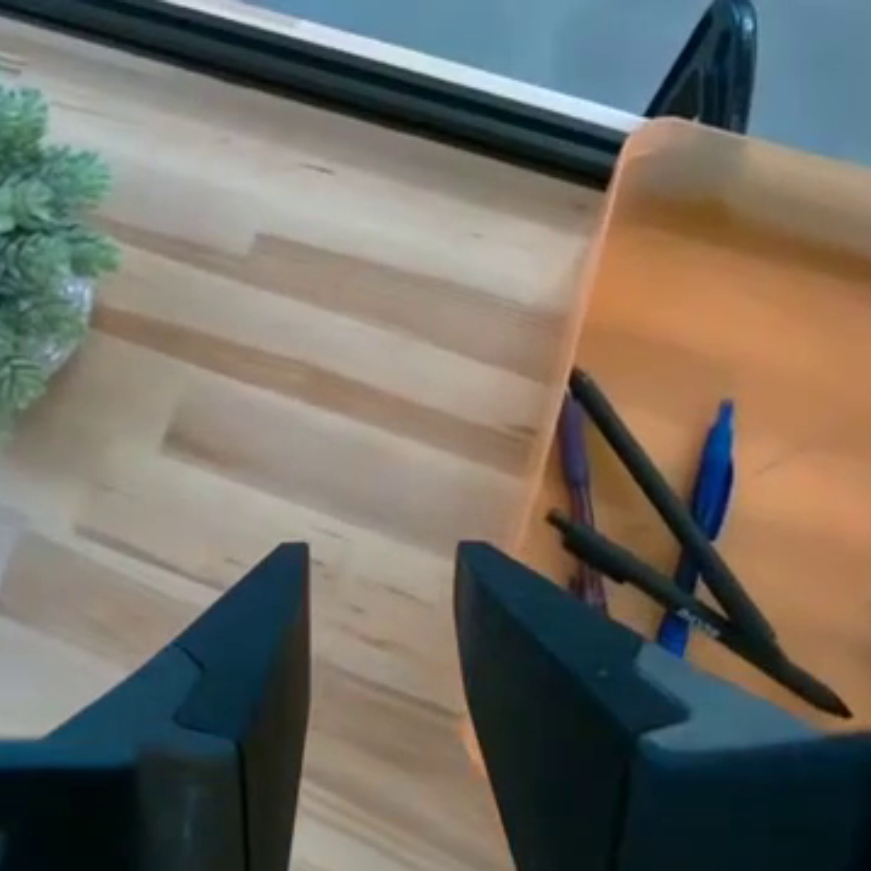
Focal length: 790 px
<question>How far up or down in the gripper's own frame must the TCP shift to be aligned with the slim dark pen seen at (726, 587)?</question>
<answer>Down by 4.2in.</answer>
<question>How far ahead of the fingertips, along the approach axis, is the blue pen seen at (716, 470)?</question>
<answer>Approximately 8.3in.</answer>
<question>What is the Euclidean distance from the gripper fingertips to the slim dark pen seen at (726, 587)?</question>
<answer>Approximately 10.0in.</answer>
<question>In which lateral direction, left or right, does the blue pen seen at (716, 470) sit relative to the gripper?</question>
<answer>Right.</answer>
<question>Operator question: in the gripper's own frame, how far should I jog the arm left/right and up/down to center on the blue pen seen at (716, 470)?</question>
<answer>Right by 6.1in; down by 2.8in.</answer>
